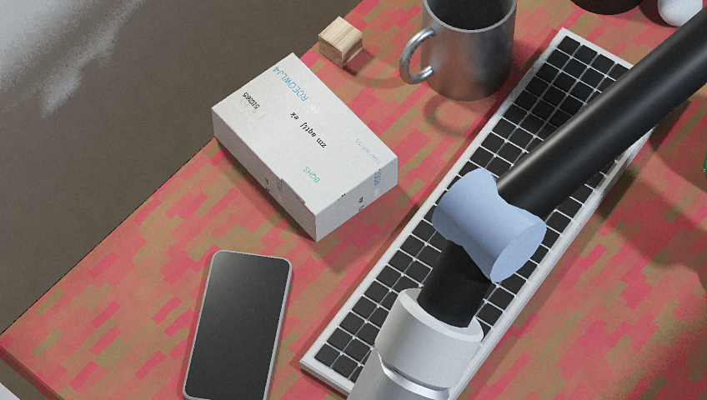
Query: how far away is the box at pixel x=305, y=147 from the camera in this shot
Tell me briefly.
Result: The box at pixel x=305, y=147 sits 189 cm from the camera.
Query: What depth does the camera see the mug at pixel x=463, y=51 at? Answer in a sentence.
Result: Looking through the camera, the mug at pixel x=463, y=51 is about 191 cm away.
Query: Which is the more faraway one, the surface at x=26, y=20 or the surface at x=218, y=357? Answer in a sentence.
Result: Between the surface at x=26, y=20 and the surface at x=218, y=357, the object deeper in the scene is the surface at x=26, y=20.
